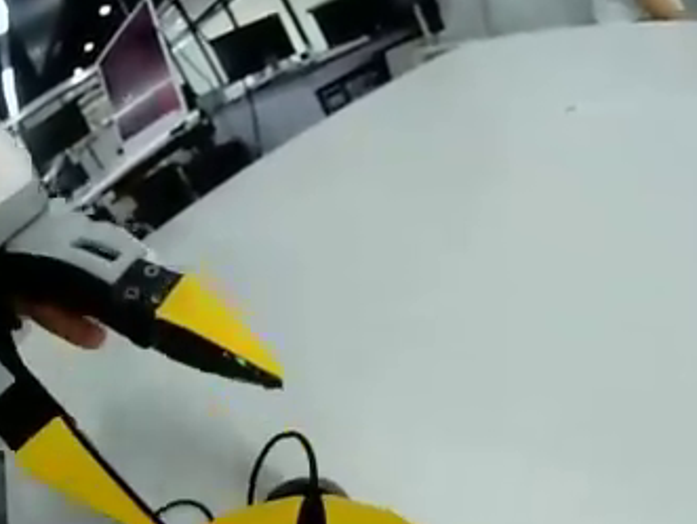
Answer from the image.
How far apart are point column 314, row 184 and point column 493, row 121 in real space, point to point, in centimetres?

Close to 20.9 cm.

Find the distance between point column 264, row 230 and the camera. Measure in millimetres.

Looks like 430 mm.

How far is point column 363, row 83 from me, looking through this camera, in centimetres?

203.2 cm from the camera.

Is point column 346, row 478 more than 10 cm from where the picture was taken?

Yep.

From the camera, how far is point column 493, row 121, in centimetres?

Close to 44.3 cm.

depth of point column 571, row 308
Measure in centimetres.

It's roughly 19.2 cm from the lens.

